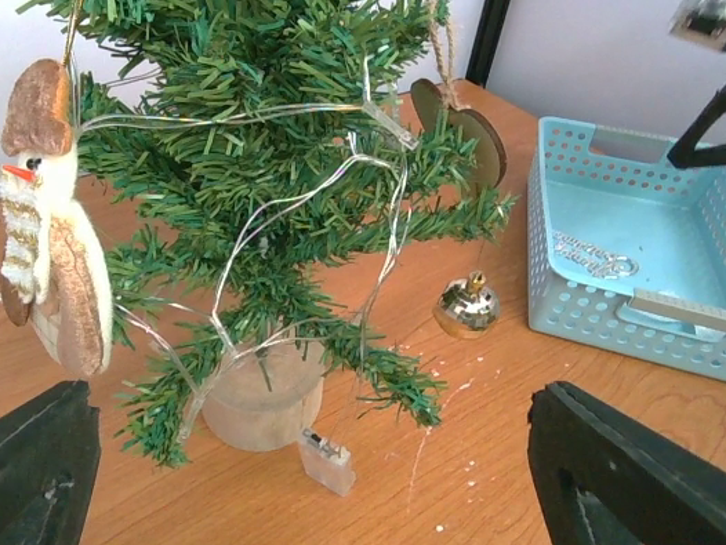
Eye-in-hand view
**Question:** Tell me whether the jaws would still fall short of the small gold bell once pushed 10 cm along their axis. Reply YES or NO.
**Answer:** YES

**Question:** Q: lateral offset of the small gold bell from the end effector's fingertips. I need it in centimeters.
**Answer:** 9.1 to the right

